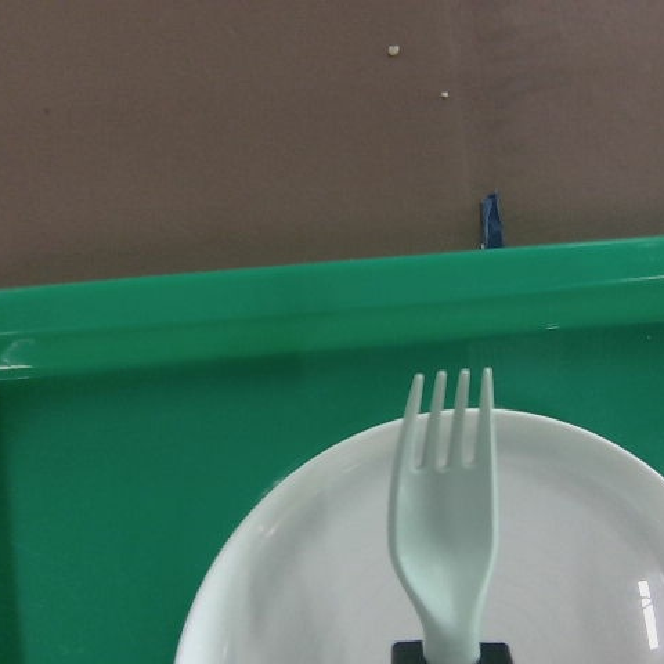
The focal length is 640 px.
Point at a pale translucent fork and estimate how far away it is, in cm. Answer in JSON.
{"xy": [443, 487], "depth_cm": 15.3}
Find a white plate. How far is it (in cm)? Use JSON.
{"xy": [613, 573], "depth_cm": 21.0}
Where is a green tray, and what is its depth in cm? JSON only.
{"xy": [139, 408], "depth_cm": 20.9}
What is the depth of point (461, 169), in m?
0.22
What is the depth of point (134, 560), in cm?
20.8
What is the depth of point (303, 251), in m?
0.22
